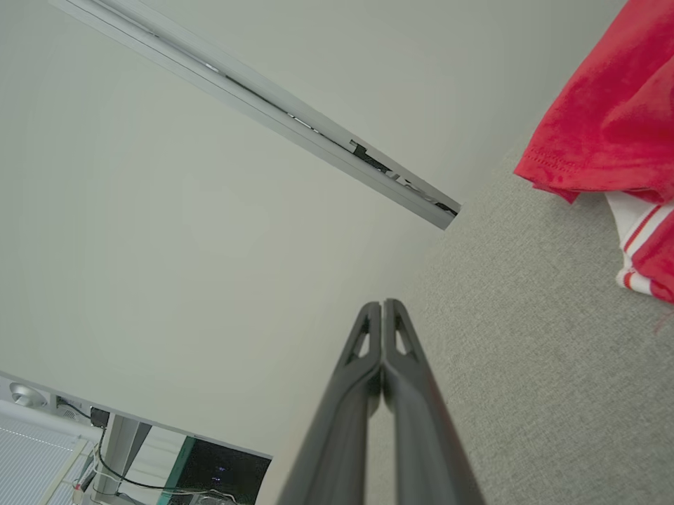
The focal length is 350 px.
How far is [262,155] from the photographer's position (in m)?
0.69

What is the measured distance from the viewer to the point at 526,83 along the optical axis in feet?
1.87

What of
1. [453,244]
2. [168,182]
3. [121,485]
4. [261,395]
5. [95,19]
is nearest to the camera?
[453,244]

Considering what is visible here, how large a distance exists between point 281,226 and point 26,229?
54.7cm

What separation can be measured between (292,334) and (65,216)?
0.55m

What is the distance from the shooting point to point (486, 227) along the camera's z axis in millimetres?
329

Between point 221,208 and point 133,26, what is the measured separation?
33.2cm

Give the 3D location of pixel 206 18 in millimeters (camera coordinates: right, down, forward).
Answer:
(-214, -386, 588)

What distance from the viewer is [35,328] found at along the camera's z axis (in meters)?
0.94

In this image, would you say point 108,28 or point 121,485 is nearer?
point 108,28

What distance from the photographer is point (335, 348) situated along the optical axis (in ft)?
2.88

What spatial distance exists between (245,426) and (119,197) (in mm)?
732

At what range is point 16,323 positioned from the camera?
0.94m

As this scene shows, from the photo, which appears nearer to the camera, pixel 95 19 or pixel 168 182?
pixel 95 19

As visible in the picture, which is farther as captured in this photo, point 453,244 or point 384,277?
point 384,277

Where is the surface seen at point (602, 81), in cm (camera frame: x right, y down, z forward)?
(14.9, -9.7, 17.6)

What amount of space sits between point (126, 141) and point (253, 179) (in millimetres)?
240

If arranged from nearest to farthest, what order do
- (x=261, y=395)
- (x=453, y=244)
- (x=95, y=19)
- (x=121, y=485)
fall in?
(x=453, y=244), (x=95, y=19), (x=261, y=395), (x=121, y=485)

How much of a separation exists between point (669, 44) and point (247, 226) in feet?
2.34

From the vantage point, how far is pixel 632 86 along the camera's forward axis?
0.17m

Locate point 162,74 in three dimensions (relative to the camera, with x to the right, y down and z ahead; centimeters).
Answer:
(-29.5, -30.3, 61.9)

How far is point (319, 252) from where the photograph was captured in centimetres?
77.8

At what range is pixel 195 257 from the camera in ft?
2.66
